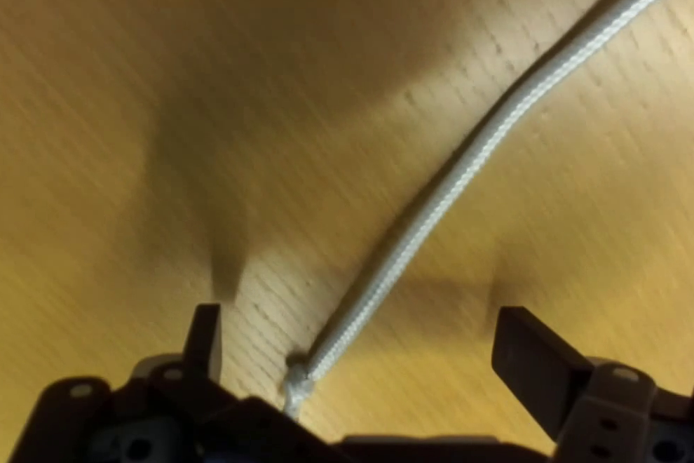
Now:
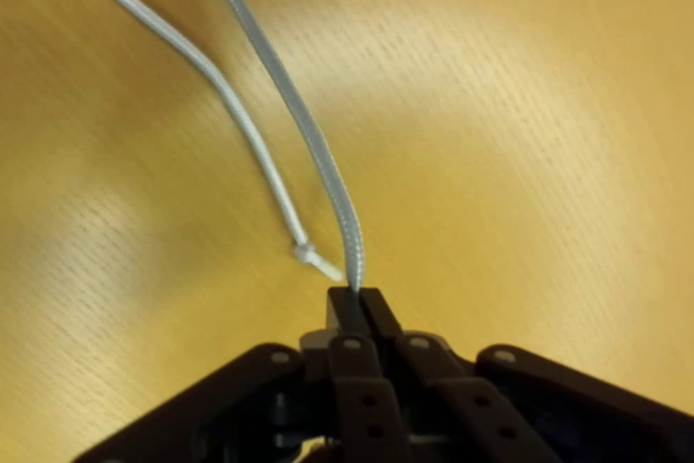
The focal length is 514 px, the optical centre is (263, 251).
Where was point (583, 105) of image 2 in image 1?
out of view
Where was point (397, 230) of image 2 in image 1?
out of view
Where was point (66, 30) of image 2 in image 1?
out of view
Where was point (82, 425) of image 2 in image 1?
out of view
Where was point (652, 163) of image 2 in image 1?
out of view
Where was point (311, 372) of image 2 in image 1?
on the gripper
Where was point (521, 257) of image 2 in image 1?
out of view
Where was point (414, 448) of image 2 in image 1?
on the gripper
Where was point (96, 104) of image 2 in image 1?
out of view
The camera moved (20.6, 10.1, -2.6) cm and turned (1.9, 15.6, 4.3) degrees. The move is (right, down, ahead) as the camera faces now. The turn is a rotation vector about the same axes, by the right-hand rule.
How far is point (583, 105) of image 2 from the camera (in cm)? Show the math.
Same point in image 1: out of view, so can't triangulate
Depth by eye ≈ 28.7 cm
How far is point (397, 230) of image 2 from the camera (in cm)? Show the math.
Same point in image 1: out of view, so can't triangulate
Depth by eye ≈ 29.0 cm
